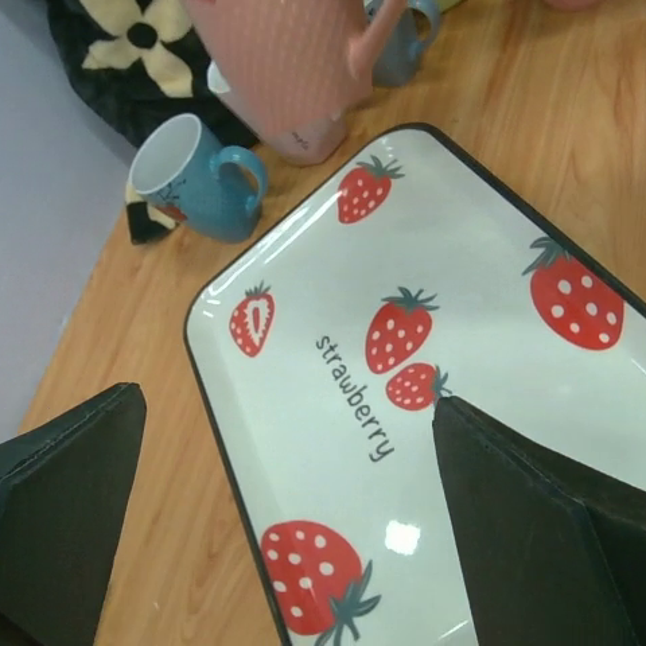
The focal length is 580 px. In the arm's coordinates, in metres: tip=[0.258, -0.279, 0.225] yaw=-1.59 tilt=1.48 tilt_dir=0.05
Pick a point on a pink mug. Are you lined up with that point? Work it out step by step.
Pink mug: at (294, 47)
Going straight down, the gripper lands at: (532, 555)
Error right in the picture ≈ 0.002 m
Error up in the picture ≈ 0.158 m
Picture right, in the arm's axes = (cos(yaw), sin(yaw)) = (cos(-1.59), sin(-1.59)) = (-0.019, -1.000)
Picture up, in the arm's axes = (-sin(yaw), cos(yaw)) = (1.000, -0.019)
Move = error right * picture right + error up * picture up = 0.002 * (-0.019, -1.000) + 0.158 * (1.000, -0.019) = (0.158, -0.005) m
New position = tip + move = (0.258, -0.279) + (0.158, -0.005) = (0.416, -0.284) m
Distance to move = sqrt(0.158^2 + (-0.005)^2) = 0.158 m
Lined up (within 0.02 m)? 0.158 >= 0.02, so no
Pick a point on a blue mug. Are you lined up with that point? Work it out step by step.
Blue mug: at (186, 178)
Going straight down, the gripper lands at: (532, 555)
Error right in the picture ≈ -0.180 m
Error up in the picture ≈ 0.288 m
Picture right, in the arm's axes = (cos(yaw), sin(yaw)) = (cos(-1.59), sin(-1.59)) = (-0.019, -1.000)
Picture up, in the arm's axes = (-sin(yaw), cos(yaw)) = (1.000, -0.019)
Move = error right * picture right + error up * picture up = -0.180 * (-0.019, -1.000) + 0.288 * (1.000, -0.019) = (0.291, 0.175) m
New position = tip + move = (0.258, -0.279) + (0.291, 0.175) = (0.549, -0.104) m
Distance to move = sqrt(0.291^2 + 0.175^2) = 0.340 m
Lined up (within 0.02 m)? 0.340 >= 0.02, so no
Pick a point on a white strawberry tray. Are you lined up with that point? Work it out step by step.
White strawberry tray: at (412, 295)
Going straight down, the gripper lands at: (532, 555)
Error right in the picture ≈ -0.043 m
Error up in the picture ≈ 0.175 m
Picture right, in the arm's axes = (cos(yaw), sin(yaw)) = (cos(-1.59), sin(-1.59)) = (-0.019, -1.000)
Picture up, in the arm's axes = (-sin(yaw), cos(yaw)) = (1.000, -0.019)
Move = error right * picture right + error up * picture up = -0.043 * (-0.019, -1.000) + 0.175 * (1.000, -0.019) = (0.176, 0.040) m
New position = tip + move = (0.258, -0.279) + (0.176, 0.040) = (0.434, -0.239) m
Distance to move = sqrt(0.176^2 + 0.040^2) = 0.180 m
Lined up (within 0.02 m)? 0.180 >= 0.02, so no
